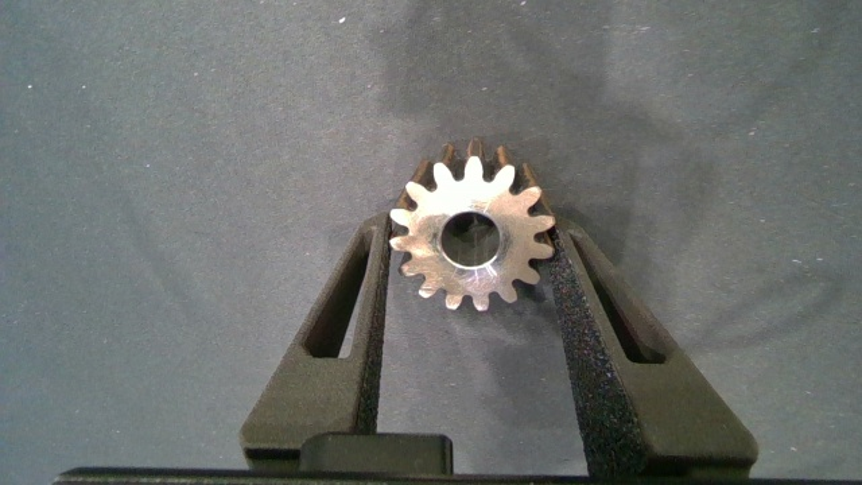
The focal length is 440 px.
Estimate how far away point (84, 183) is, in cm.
14.7
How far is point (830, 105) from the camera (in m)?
0.116
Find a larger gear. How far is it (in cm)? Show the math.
Location: (465, 200)
Edges: (407, 233), (536, 233)
Apparent span = 536 - 407 = 129 px
Physical span: about 3.2 cm
Depth = focal length * physical span / apparent span = 440 * 3.2 / 129 = 10.9 cm
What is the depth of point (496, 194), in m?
0.105
